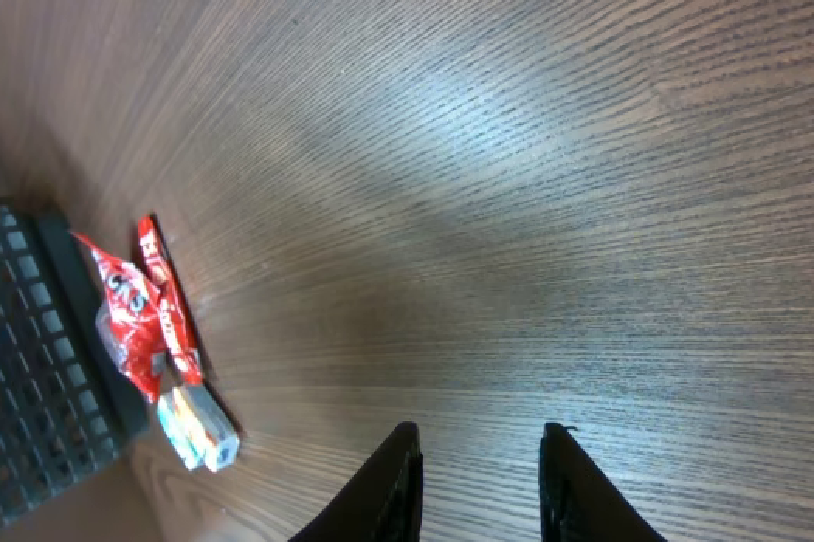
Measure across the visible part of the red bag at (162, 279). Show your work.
Physical span ≈ 15.1 cm
Endpoints: (144, 217), (192, 382)
Apparent span = √((192 − 144)² + (382 − 217)²) = 172 px
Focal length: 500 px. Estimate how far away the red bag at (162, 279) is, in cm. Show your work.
Depth = focal length × physical span ÷ apparent span = 500 × 15.1 ÷ 172 = 43.9 cm
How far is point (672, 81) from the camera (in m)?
0.141
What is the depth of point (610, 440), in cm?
19.2
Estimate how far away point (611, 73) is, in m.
0.150
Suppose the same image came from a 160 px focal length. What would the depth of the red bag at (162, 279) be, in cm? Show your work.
Depth = focal length × physical span ÷ apparent span = 160 × 15.1 ÷ 172 = 14.0 cm
